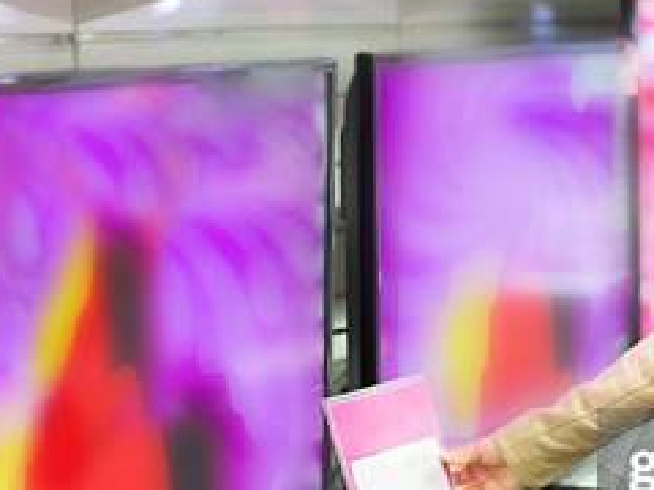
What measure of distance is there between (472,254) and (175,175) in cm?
72

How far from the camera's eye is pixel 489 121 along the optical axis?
242 centimetres

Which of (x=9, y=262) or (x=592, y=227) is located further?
(x=592, y=227)

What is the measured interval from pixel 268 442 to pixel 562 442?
35 centimetres

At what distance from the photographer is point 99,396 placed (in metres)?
1.65

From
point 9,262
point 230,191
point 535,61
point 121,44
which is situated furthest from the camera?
point 535,61

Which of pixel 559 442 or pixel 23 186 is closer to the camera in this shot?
pixel 23 186

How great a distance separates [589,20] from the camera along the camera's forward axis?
3.40 meters

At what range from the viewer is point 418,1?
2738mm

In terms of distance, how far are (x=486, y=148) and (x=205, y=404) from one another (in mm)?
726

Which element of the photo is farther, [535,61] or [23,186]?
[535,61]

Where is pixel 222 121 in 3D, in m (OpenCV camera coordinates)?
(-0.10, -0.12, 1.82)

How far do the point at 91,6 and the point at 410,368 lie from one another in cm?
56

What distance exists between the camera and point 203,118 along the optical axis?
70.4 inches

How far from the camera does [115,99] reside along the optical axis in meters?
1.66

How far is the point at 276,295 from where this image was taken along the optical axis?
193 centimetres

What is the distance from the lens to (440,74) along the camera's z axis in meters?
2.28

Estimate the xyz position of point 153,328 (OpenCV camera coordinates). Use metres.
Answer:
(-0.15, 0.07, 1.72)

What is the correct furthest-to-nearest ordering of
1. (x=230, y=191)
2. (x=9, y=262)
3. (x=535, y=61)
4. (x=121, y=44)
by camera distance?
1. (x=535, y=61)
2. (x=121, y=44)
3. (x=230, y=191)
4. (x=9, y=262)

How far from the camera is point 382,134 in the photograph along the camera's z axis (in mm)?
2146

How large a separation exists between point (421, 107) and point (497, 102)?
0.79 feet

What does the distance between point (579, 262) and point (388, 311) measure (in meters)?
0.59

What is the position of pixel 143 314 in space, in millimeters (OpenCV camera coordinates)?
(-162, 61, 1706)
